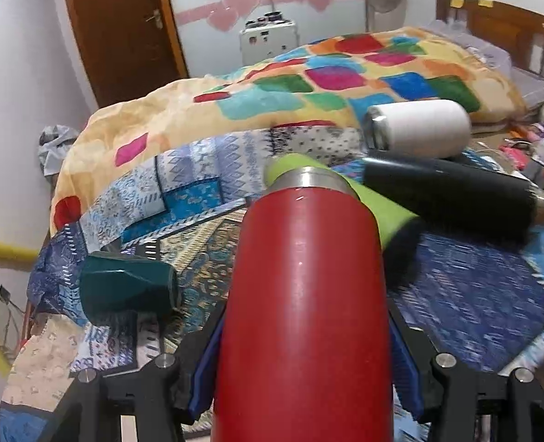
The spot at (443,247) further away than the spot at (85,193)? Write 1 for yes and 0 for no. 0
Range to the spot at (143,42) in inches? 76.5
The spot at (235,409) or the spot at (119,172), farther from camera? spot at (119,172)
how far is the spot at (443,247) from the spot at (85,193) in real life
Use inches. 26.9
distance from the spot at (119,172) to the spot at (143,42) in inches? 86.8
